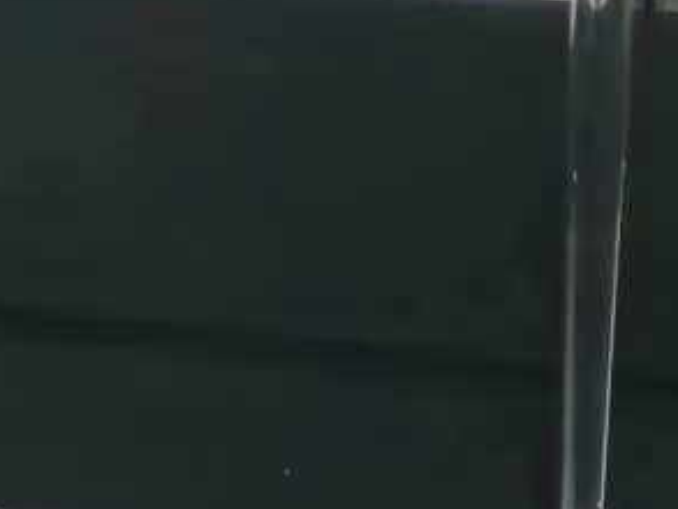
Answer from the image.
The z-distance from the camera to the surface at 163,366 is 60.3cm.
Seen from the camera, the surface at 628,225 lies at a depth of 69.4cm.
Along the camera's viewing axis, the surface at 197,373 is 60.2cm out.
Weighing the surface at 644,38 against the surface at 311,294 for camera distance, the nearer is the surface at 311,294.
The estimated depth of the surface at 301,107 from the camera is 76.3cm.
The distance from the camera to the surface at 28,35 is 80.5cm.
